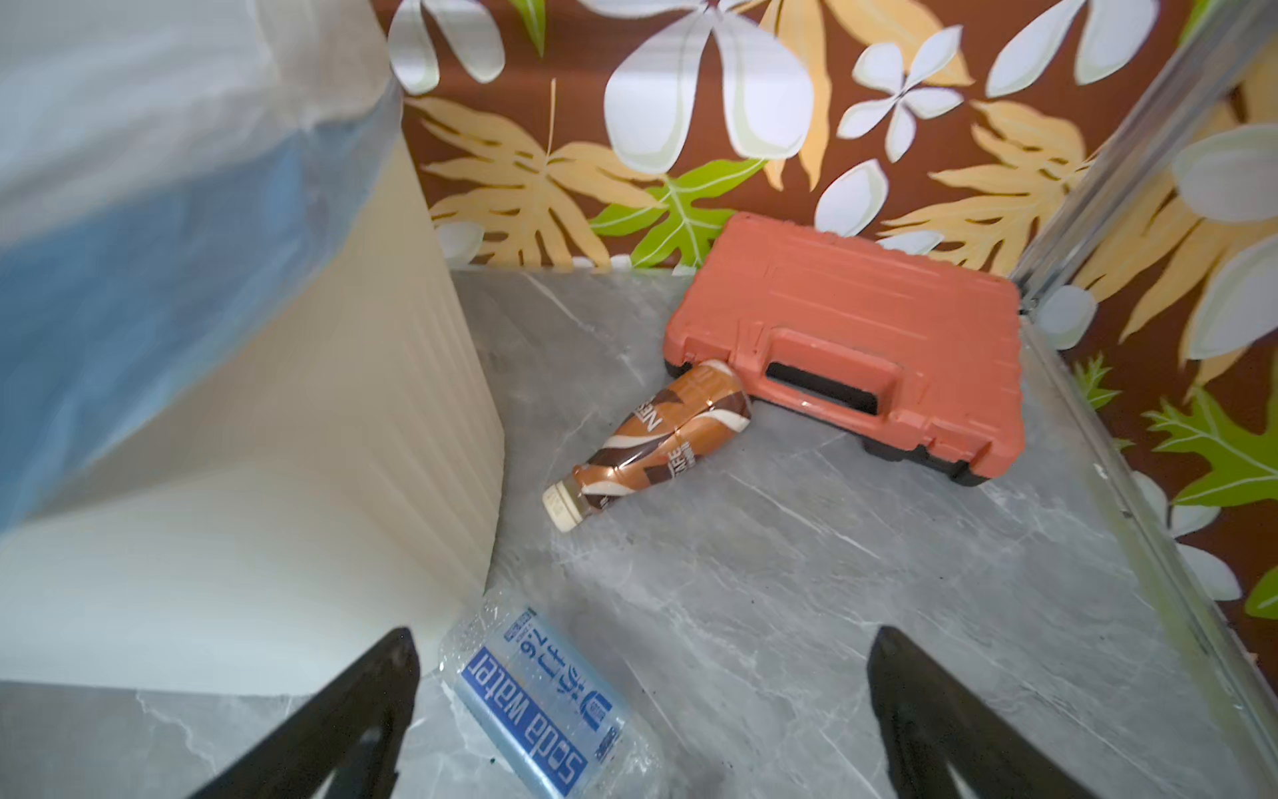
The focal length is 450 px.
Measured in real life, the longer item of the red tool case near [872, 337] and the brown bottle is the red tool case.
To reach the red tool case near [872, 337], the yellow cap near [556, 501] would have to move horizontally in the image, toward the right.
the on-screen vertical direction for getting the red tool case near [872, 337] to the yellow cap near [556, 501] is down
For the red tool case near [872, 337] to end up where the brown bottle near [681, 425] is, the camera-frame move is 15.7 centimeters left, 6.4 centimeters down and 4.2 centimeters back.
